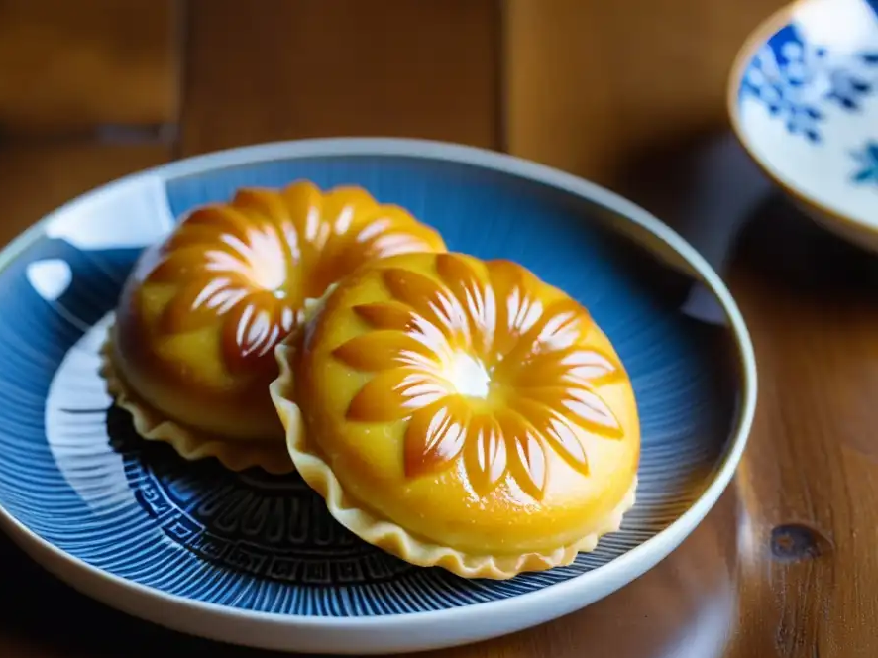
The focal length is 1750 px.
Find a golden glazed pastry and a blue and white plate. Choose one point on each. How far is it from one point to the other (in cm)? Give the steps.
Golden glazed pastry: at (460, 414), depth ≈ 34.9 cm
Blue and white plate: at (278, 522), depth ≈ 36.9 cm
Gap in the image plane ≈ 4.4 cm
Depth gap = 36.9 - 34.9 = 2.0 cm
Straight-line distance = √(gap in the image plane² + depth gap²) = √(4.4² + 2.0²) = 4.8 cm
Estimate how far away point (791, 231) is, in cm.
45.1
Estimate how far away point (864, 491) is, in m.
0.382
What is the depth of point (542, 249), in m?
0.432
